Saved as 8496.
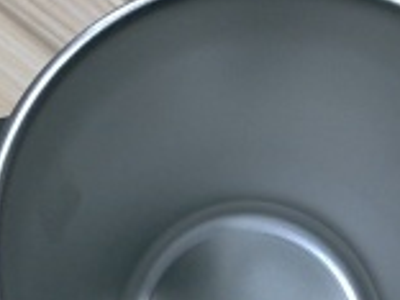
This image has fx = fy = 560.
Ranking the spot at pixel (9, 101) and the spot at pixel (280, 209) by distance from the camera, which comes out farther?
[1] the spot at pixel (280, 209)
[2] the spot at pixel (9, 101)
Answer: 2
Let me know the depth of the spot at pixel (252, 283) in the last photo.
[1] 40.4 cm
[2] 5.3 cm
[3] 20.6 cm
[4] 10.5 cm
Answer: 4
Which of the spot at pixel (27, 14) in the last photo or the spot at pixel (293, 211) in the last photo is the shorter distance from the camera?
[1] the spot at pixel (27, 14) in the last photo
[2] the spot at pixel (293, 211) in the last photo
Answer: 2
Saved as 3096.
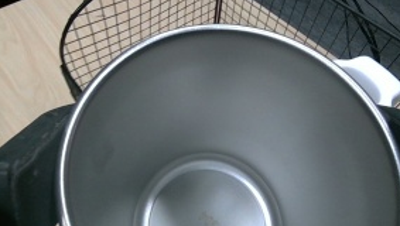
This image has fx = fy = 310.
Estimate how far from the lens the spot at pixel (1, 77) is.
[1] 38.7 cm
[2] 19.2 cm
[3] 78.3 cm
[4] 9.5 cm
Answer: 1
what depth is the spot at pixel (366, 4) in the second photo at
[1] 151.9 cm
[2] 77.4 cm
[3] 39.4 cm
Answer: 1
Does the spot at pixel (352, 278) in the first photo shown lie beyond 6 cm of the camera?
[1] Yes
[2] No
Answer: 1
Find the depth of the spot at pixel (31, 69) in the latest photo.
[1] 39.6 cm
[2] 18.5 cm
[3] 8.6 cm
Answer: 1
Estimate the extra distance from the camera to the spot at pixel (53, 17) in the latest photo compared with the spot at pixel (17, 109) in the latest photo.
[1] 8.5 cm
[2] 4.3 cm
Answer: 1
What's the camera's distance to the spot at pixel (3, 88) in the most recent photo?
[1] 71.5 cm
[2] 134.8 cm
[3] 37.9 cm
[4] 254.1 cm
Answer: 3
